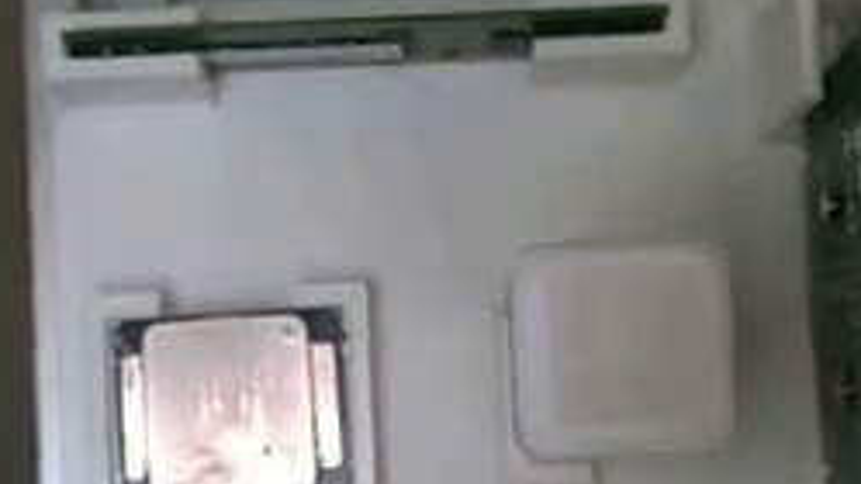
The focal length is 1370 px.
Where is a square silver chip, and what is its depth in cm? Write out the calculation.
Position in the image: (226, 385)
Edge pixels: (145, 417), (317, 406)
Size in pixels = sqrt((317 - 145)^2 + (417 - 406)^2) = 172 px
Physical size: about 3.9 cm
Depth = focal length * physical size / size in pixels = 1370 * 3.9 / 172 = 31.1 cm
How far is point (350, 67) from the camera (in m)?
0.324
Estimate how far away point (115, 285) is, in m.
0.321
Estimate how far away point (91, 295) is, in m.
0.321
